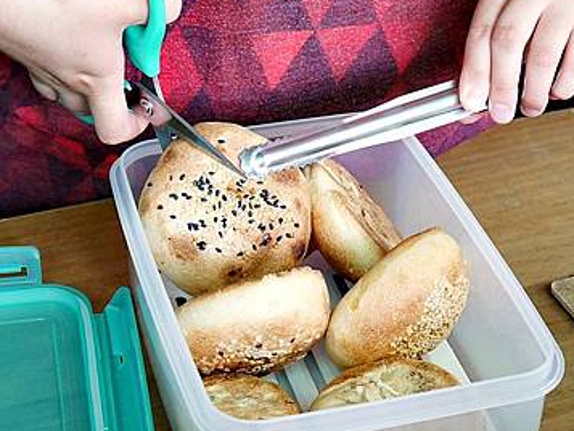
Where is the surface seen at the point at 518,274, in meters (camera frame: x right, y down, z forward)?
(0.15, 0.04, 0.75)

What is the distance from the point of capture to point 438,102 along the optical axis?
2.22 ft

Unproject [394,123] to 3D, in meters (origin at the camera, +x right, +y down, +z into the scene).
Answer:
(0.06, -0.05, 0.65)

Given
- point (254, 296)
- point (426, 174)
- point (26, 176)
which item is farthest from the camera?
point (26, 176)

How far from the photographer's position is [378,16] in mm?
791

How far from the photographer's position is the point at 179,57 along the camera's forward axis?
2.57 ft

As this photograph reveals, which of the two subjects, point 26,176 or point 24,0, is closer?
point 24,0

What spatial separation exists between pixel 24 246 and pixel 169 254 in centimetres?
15

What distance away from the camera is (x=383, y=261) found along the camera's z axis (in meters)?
0.62

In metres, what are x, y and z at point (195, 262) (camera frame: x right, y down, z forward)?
(-0.05, 0.03, 0.64)

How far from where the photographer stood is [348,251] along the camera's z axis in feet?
2.19

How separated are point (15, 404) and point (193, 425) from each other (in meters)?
0.16

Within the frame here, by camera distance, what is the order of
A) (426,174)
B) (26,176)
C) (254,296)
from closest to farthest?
(254,296)
(426,174)
(26,176)

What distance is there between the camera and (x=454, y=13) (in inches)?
31.8

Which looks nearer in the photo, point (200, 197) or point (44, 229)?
point (200, 197)

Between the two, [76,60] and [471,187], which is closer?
[76,60]

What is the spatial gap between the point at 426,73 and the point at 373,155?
11 centimetres

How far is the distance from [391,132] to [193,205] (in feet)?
0.39

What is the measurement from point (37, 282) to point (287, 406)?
9.0 inches

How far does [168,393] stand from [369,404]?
0.14m

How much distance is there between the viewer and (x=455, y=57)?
2.73ft

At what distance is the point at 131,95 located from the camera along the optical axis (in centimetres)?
70

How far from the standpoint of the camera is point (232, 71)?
0.79 m
